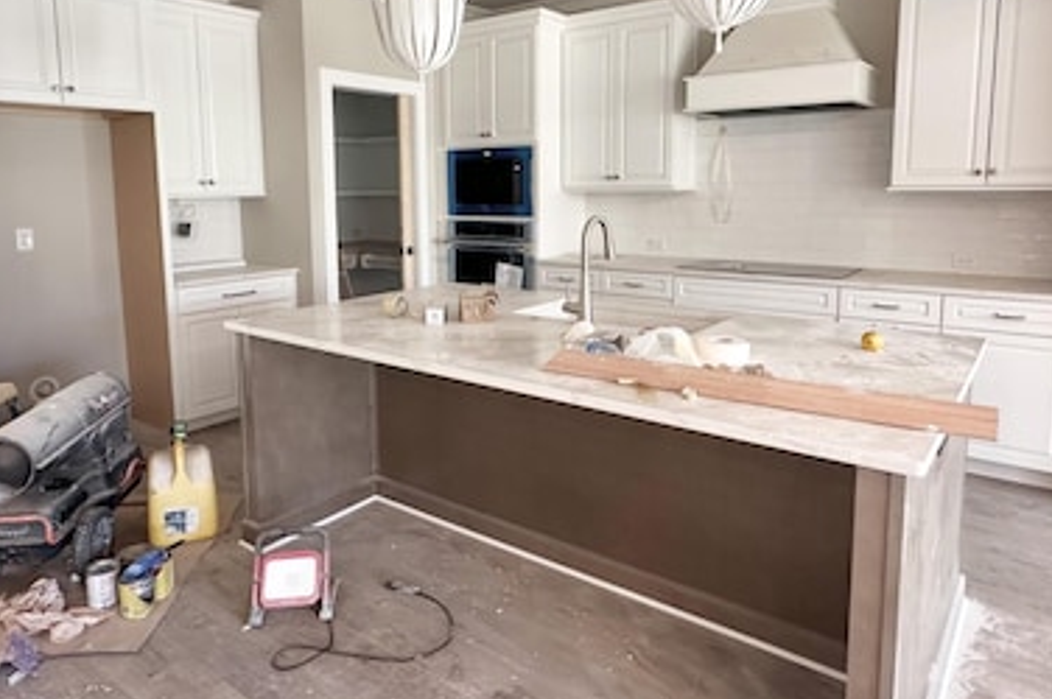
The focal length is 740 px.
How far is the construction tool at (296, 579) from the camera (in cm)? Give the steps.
Edge pixels: (319, 529), (319, 620)
Real span across the view ≈ 29.3 cm
Span in pixels = 620 − 529 = 91 px
Depth = focal length × real span ÷ span in pixels = 740 × 29.3 ÷ 91 = 238.3 cm
